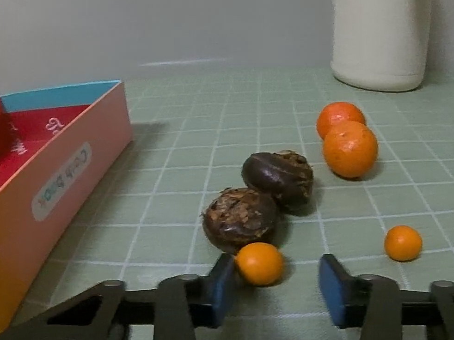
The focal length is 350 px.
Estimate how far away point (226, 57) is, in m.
0.529
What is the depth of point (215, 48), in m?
0.520
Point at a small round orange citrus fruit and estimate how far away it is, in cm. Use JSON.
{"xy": [258, 261], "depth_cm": 16.1}
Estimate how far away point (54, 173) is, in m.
0.185
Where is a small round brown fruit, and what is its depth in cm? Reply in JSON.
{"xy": [284, 175], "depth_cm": 20.4}
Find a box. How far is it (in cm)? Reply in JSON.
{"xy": [58, 153], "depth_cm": 19.0}
